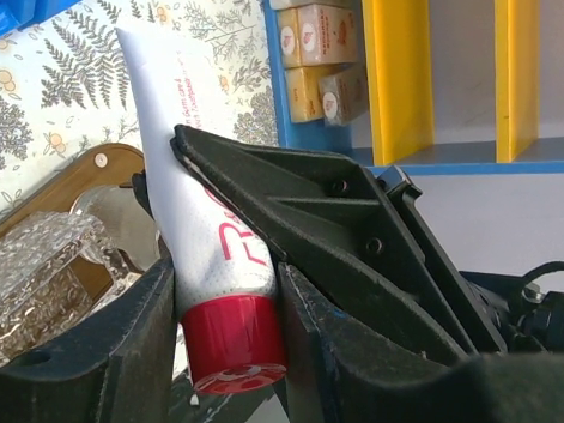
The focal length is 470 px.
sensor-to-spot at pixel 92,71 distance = 391 mm
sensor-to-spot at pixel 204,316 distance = 121 mm
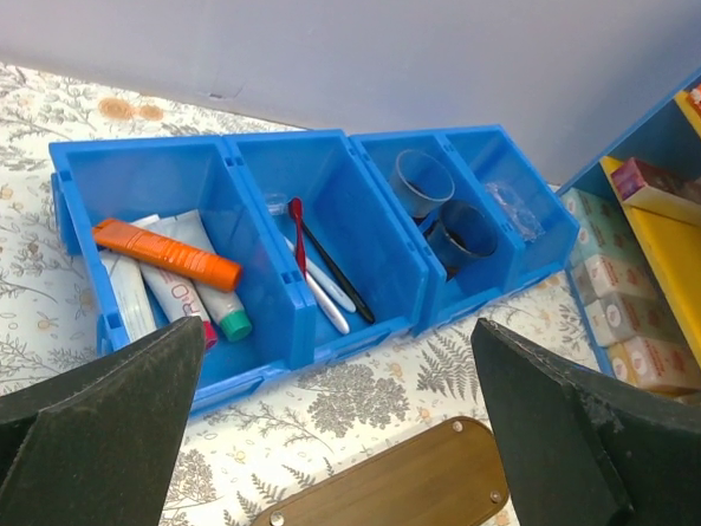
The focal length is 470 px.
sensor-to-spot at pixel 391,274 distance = 515 mm
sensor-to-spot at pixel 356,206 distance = 540 mm
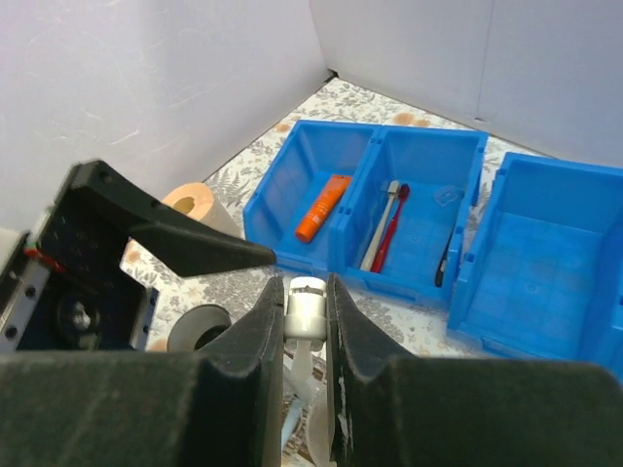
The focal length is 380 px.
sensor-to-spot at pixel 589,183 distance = 458 mm
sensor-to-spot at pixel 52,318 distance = 191 mm
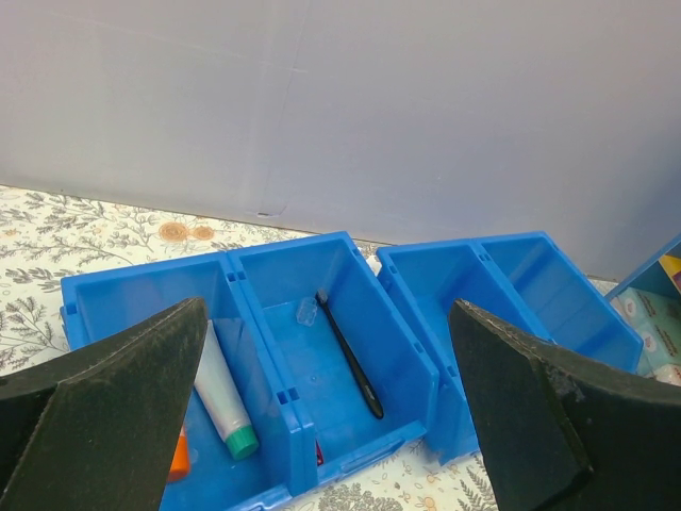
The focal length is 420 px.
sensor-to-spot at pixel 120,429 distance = 91 mm
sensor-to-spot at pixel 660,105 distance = 576 mm
